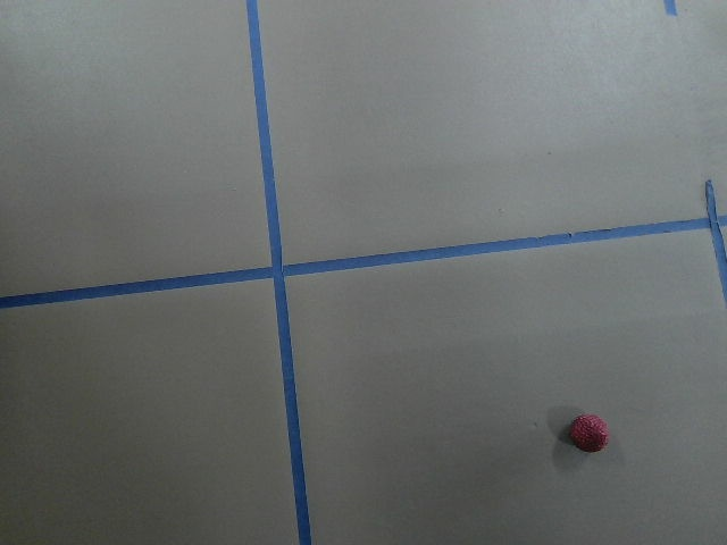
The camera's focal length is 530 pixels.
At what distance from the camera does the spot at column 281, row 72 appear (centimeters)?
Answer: It's about 49.0 centimeters away.
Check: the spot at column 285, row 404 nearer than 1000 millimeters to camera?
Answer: Yes
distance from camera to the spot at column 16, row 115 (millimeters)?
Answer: That's 480 millimeters.
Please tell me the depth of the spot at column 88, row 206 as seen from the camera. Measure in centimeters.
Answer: Roughly 47.1 centimeters.
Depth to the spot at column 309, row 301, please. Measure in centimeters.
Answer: 46.5 centimeters, roughly.
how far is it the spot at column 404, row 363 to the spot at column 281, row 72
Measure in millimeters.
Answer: Somewhere around 290 millimeters.
